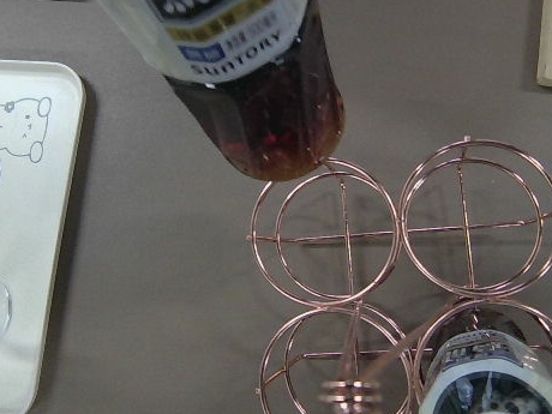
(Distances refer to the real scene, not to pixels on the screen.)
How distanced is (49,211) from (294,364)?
9.54 inches

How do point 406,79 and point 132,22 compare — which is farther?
point 406,79

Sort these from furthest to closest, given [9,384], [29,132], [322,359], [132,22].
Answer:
1. [29,132]
2. [9,384]
3. [322,359]
4. [132,22]

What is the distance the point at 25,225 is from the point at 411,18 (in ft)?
1.219

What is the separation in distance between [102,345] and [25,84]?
0.790 ft

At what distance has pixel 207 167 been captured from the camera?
470 millimetres

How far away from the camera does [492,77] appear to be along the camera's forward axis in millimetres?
446

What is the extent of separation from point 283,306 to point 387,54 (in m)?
0.225

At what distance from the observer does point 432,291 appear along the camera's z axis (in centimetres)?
42.9

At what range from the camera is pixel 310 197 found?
0.454m

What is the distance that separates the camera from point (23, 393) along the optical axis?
1.512 feet

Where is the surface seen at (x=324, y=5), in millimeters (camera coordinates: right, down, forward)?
(42, -175, 476)

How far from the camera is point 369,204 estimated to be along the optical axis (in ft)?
1.463

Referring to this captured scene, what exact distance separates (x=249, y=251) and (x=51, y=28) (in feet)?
0.910

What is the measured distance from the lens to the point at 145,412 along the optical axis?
0.447 m

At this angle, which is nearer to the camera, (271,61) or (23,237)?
(271,61)

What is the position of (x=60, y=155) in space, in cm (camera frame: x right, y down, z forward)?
(-18.7, -4.5, 48.8)

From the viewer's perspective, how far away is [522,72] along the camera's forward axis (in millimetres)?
443

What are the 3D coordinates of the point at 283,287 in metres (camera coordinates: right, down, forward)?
(0.006, 0.064, 0.446)

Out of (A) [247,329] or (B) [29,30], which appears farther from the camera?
(B) [29,30]

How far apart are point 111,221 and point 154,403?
5.94 inches

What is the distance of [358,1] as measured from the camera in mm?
472

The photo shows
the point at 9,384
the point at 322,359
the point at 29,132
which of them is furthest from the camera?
the point at 29,132
